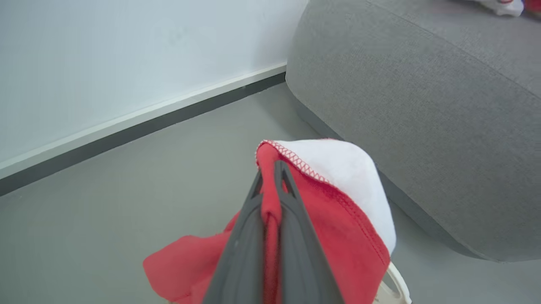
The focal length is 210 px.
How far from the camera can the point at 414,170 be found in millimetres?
325

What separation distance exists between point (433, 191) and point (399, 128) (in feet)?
0.376

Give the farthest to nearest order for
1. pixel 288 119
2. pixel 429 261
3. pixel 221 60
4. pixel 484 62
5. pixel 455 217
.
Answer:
pixel 288 119 → pixel 221 60 → pixel 429 261 → pixel 455 217 → pixel 484 62

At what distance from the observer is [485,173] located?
0.829ft

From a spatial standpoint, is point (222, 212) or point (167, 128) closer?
point (222, 212)

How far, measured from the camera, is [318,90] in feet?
1.332

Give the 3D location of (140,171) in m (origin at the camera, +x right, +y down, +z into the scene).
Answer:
(-0.280, 0.022, 0.430)

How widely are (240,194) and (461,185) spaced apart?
0.369 m

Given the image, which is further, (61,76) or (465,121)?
(61,76)

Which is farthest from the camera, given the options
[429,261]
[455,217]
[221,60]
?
[221,60]

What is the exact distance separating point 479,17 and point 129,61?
0.545 meters

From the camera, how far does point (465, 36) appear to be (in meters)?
0.243

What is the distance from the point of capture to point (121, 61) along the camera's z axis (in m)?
0.354

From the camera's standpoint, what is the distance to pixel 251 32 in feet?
1.544

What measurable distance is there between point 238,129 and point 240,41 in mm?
208

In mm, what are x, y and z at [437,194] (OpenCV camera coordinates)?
(258, 53, 312)

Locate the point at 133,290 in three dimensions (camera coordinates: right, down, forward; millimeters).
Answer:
(-222, 208, 315)

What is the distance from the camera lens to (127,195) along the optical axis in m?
0.397

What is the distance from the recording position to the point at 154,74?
1.330 feet

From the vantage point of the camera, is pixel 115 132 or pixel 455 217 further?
pixel 115 132

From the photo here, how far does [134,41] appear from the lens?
34.4 centimetres

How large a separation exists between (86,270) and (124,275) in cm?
6.5

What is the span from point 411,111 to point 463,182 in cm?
12.2
